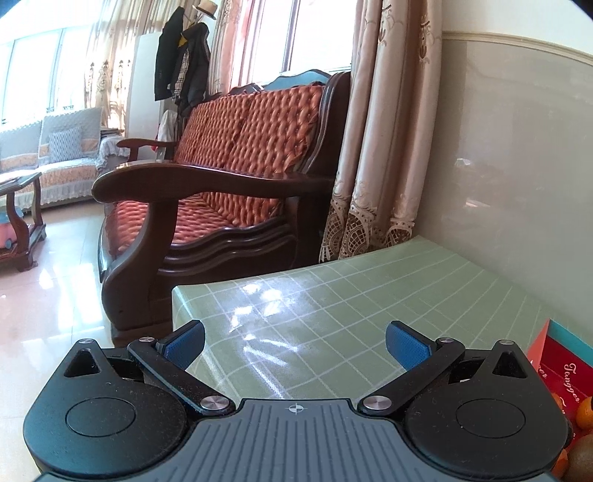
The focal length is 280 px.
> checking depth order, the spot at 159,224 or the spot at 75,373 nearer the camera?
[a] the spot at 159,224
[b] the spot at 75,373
b
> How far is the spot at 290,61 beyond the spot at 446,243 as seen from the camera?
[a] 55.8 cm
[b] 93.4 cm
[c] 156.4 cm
a
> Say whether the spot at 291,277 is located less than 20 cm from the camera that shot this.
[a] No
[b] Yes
a
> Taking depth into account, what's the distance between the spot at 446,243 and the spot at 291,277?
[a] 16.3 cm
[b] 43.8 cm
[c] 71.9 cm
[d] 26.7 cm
b
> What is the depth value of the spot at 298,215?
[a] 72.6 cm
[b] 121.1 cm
a
